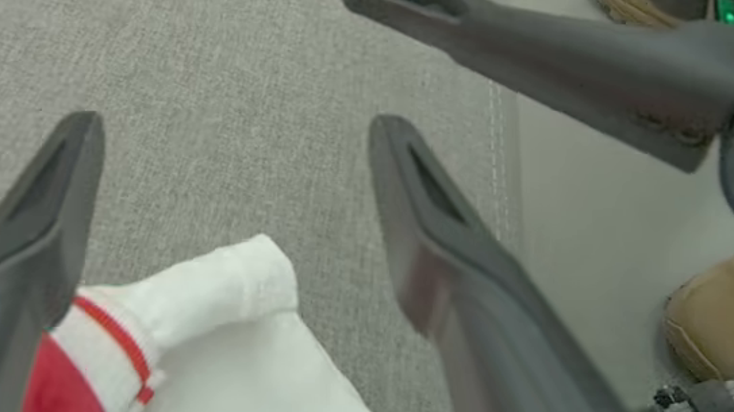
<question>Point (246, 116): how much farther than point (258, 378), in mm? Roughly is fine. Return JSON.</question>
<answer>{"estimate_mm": 41}</answer>
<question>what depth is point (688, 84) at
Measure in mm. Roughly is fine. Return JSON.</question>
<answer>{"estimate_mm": 129}</answer>
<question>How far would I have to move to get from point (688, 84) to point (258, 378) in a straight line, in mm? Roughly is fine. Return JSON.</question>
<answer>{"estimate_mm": 126}</answer>
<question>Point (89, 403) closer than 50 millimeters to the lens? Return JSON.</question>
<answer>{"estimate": false}</answer>
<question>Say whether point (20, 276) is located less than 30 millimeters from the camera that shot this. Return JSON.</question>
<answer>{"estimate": false}</answer>
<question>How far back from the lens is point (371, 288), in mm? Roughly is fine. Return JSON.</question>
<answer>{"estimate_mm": 219}</answer>
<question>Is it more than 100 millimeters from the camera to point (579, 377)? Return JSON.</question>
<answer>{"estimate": false}</answer>
